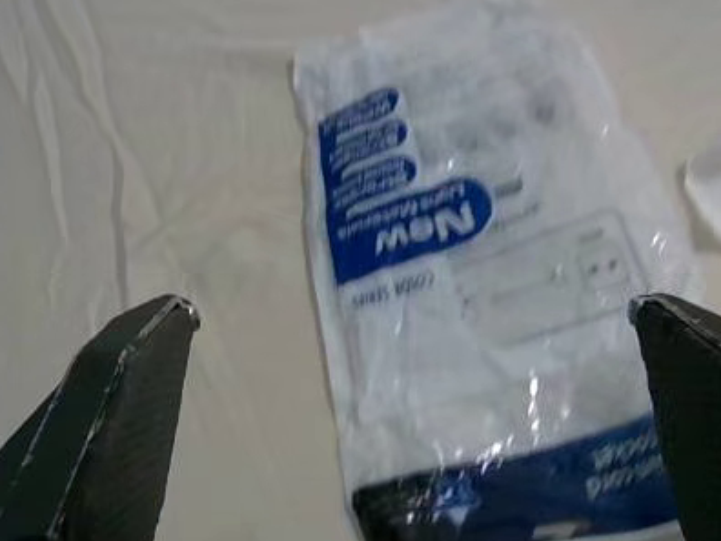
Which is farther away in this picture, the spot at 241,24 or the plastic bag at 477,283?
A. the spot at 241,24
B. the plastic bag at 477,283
A
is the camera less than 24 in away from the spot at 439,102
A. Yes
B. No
A
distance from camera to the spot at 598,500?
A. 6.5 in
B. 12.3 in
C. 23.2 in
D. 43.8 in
B
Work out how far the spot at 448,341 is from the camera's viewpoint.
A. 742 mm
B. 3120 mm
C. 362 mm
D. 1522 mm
C
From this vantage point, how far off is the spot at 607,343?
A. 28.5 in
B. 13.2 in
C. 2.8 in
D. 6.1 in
B
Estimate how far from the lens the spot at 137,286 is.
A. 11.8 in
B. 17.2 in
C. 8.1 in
B
